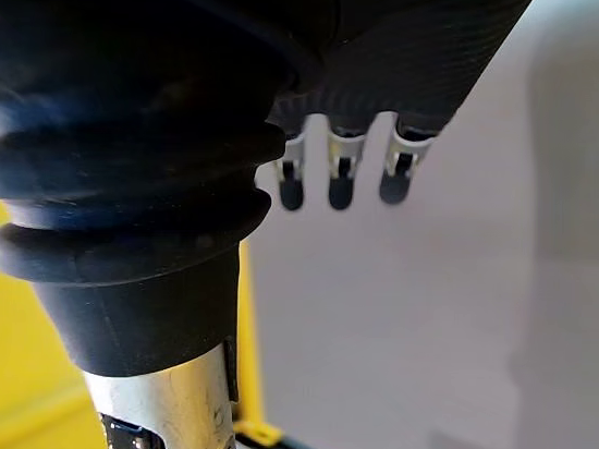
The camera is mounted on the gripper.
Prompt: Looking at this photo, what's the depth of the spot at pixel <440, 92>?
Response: About 8.8 centimeters.

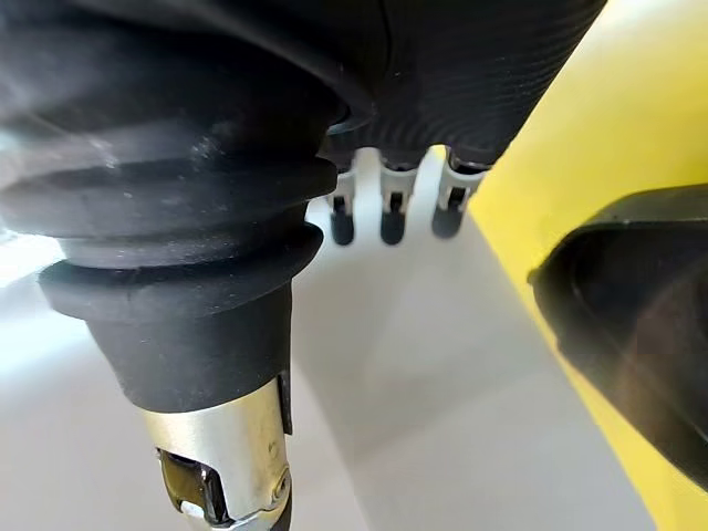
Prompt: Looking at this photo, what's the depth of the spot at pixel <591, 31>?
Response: About 17.6 centimeters.

